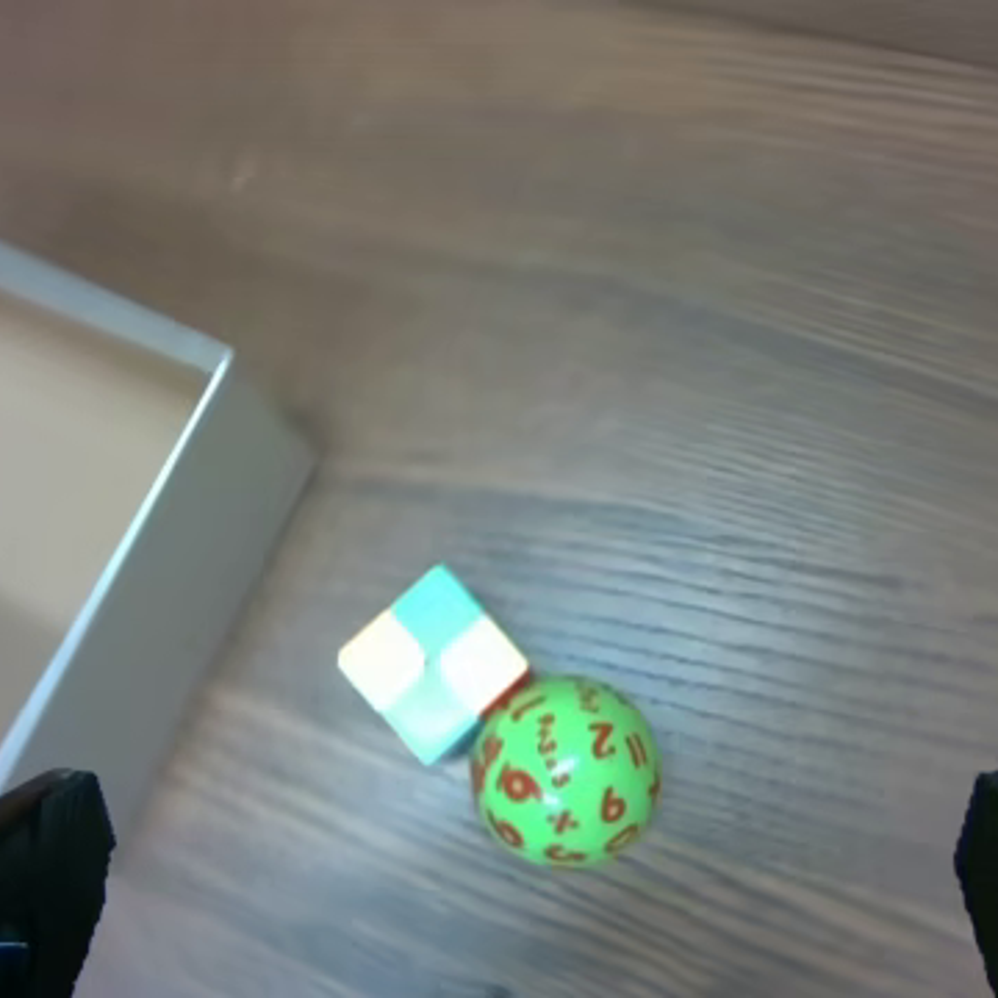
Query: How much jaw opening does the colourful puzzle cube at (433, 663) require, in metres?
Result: 0.051
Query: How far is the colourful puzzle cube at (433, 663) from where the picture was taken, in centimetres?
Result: 31.8
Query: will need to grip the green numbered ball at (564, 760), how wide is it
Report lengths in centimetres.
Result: 6.2
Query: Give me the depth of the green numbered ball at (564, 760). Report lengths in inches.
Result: 11.4
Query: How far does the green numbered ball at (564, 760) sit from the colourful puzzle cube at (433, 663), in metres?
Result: 0.059
